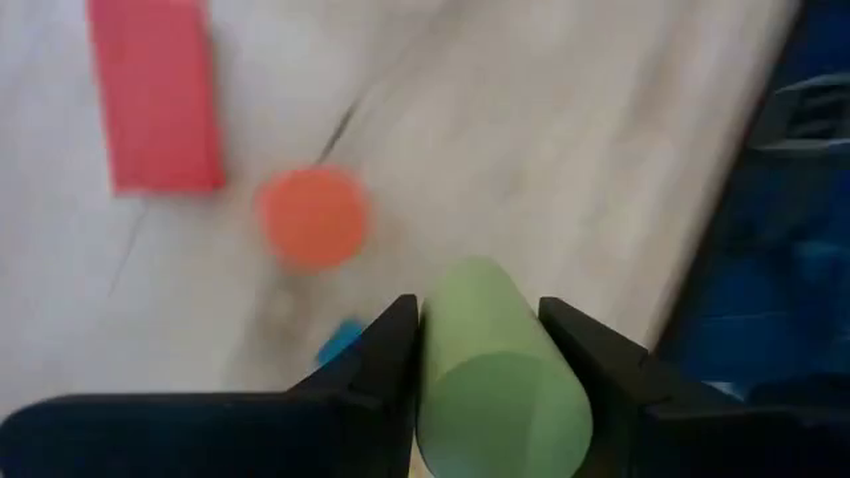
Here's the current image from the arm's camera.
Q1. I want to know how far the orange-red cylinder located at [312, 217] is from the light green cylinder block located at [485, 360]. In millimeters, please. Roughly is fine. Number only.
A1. 73

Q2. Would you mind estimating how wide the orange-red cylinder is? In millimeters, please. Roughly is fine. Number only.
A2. 30

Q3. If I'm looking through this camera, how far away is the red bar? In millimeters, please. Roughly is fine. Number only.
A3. 128

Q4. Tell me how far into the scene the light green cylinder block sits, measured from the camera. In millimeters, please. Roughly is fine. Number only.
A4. 65

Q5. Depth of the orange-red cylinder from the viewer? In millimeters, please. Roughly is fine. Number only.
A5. 120

